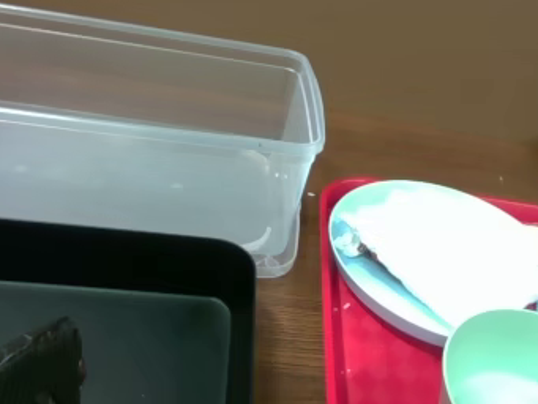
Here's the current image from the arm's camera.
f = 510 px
- the plate at (374, 286) separation from fingertips: 26.2 centimetres.
